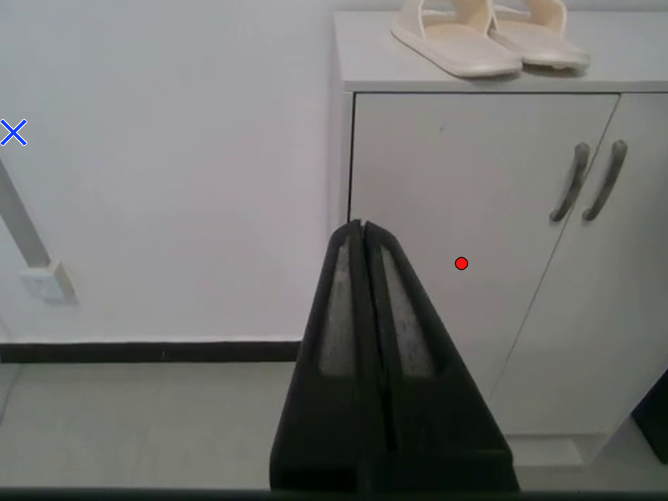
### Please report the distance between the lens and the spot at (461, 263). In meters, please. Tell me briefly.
Looks like 0.444 m.

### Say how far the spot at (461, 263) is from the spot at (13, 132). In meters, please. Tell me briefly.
It's about 0.580 m.

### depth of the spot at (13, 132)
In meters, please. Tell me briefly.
Estimated at 0.570 m.

